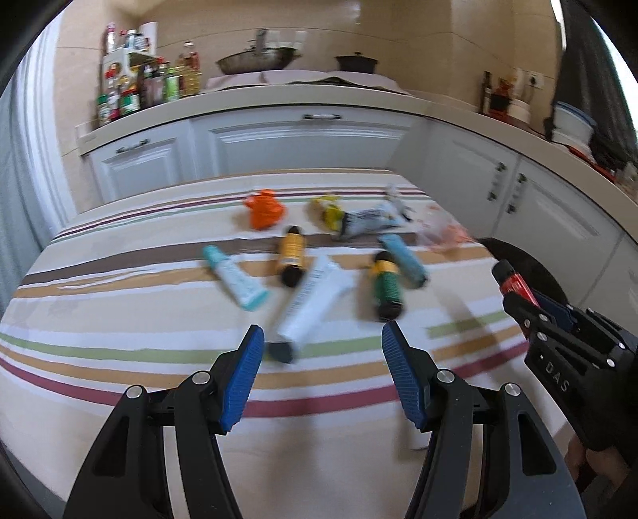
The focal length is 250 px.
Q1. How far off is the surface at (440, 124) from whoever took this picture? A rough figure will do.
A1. 27 in

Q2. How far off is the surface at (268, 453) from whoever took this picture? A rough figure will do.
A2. 4 in

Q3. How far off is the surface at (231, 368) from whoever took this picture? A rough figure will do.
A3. 3 in

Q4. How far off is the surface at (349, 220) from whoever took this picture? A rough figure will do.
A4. 10 in

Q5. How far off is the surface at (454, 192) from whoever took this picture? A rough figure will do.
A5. 28 in

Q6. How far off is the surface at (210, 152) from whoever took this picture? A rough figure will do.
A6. 25 in

